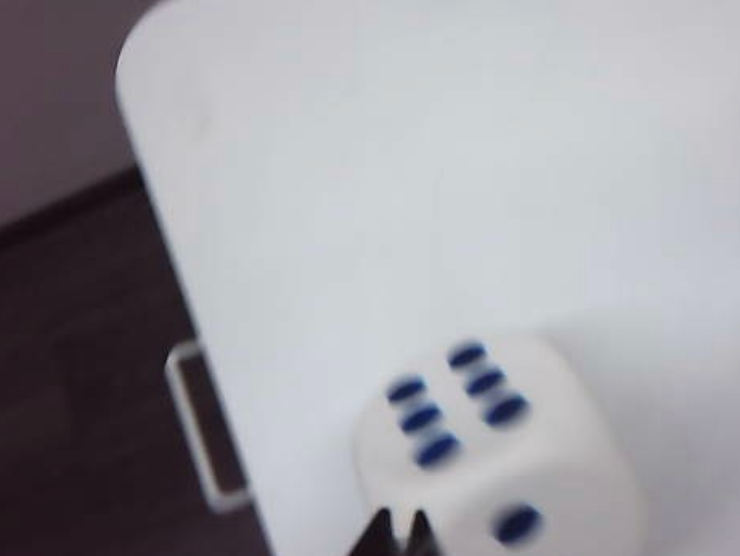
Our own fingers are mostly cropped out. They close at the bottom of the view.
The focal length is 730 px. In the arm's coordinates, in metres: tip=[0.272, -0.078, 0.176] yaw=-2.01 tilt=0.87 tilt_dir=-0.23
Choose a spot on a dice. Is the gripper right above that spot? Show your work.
Dice: pixel (496, 478)
Where the gripper would land: (537, 522)
Error right in the picture ≈ -0.010 m
Error up in the picture ≈ 0.012 m
Picture right, in the arm's axes = (cos(yaw), sin(yaw)) = (cos(-2.01), sin(-2.01)) = (-0.425, -0.905)
Picture up, in the arm's axes = (-sin(yaw), cos(yaw)) = (0.905, -0.425)
Move = error right × picture right + error up × picture up = -0.010 × (-0.425, -0.905) + 0.012 × (0.905, -0.425) = (0.015, 0.004) m
New position = tip + move = (0.272, -0.078) + (0.015, 0.004) = (0.287, -0.074) m
Length of the move = √(0.015² + 0.004²) = 0.016 m
Lined up (within 0.02 m)? 0.016 < 0.02, so yes
